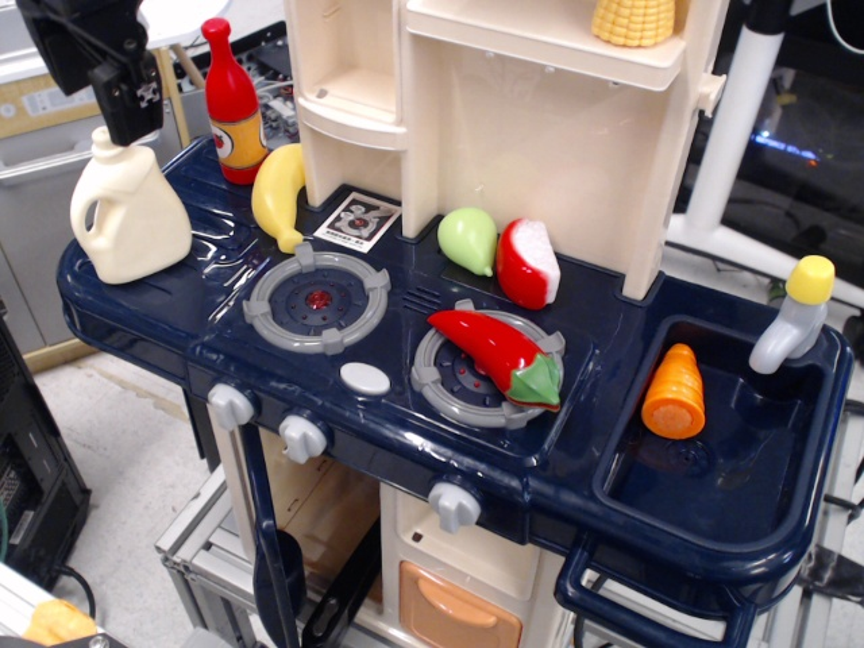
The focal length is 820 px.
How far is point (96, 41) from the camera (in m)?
0.369
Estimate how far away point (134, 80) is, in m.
0.382
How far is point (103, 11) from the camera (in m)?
0.379
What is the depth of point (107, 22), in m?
0.375
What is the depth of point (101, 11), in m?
0.379
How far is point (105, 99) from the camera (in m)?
0.388
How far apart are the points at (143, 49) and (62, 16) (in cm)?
4.3
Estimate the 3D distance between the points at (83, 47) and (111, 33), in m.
0.036
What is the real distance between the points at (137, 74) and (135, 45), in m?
0.013
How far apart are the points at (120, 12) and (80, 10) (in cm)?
1.8
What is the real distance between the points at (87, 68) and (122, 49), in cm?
8.9
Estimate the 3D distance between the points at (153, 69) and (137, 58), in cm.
2.6
